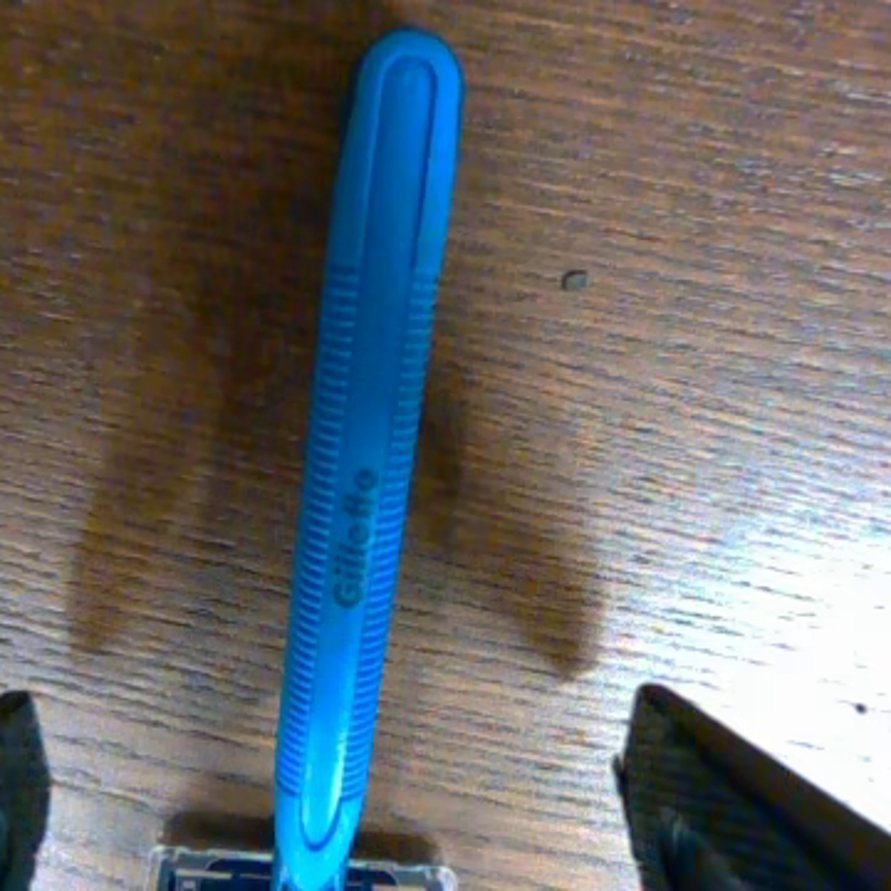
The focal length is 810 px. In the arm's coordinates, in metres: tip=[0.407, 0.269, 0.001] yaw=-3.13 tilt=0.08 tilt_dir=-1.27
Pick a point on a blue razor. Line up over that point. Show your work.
Blue razor: at (402, 137)
Going straight down, the gripper lands at: (332, 731)
Error right in the picture ≈ 0.006 m
Error up in the picture ≈ 0.066 m
Picture right, in the arm's axes = (cos(yaw), sin(yaw)) = (cos(-3.13), sin(-3.13)) = (-1.000, -0.012)
Picture up, in the arm's axes = (-sin(yaw), cos(yaw)) = (0.012, -1.000)
Move = error right × picture right + error up × picture up = 0.006 × (-1.000, -0.012) + 0.066 × (0.012, -1.000) = (-0.005, -0.066) m
New position = tip + move = (0.407, 0.269) + (-0.005, -0.066) = (0.402, 0.203) m
Length of the move = √((-0.005)² + (-0.066)²) = 0.066 m
Lined up to begin with (within 0.02 m)? 0.066 ≥ 0.02, so no
